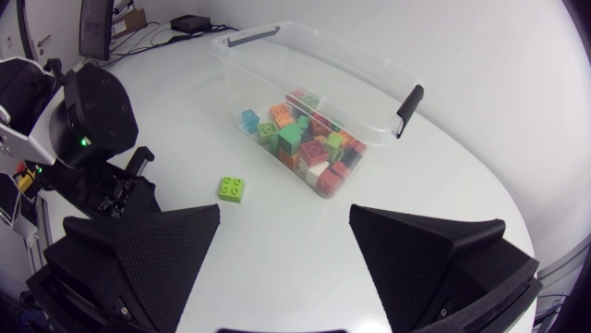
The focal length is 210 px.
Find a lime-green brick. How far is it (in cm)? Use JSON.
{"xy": [231, 192], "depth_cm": 29.3}
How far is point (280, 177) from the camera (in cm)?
34.0
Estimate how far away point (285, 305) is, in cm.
21.6
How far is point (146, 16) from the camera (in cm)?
137.0
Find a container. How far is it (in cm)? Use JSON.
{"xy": [325, 98], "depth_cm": 18.5}
